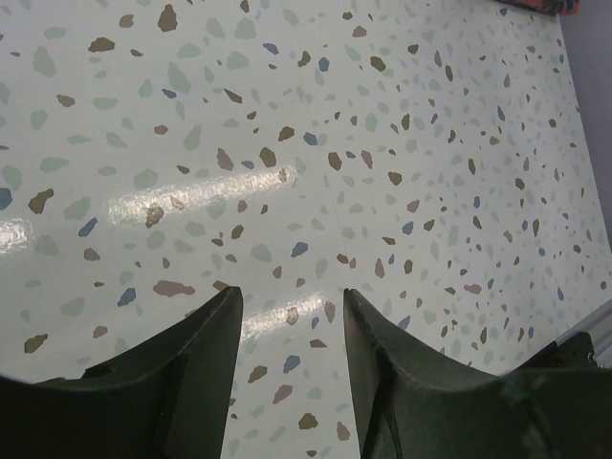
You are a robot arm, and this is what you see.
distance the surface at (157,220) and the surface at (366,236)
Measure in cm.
The distance is about 20.0 cm.
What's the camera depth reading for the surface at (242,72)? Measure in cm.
That's 33.2 cm.
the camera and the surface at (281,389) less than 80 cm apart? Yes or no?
Yes
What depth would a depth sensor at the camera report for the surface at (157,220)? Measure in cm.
The camera is 29.0 cm from the surface at (157,220).
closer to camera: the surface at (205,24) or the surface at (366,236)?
Looks like the surface at (205,24).
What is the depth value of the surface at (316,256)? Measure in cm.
It's about 35.4 cm away.
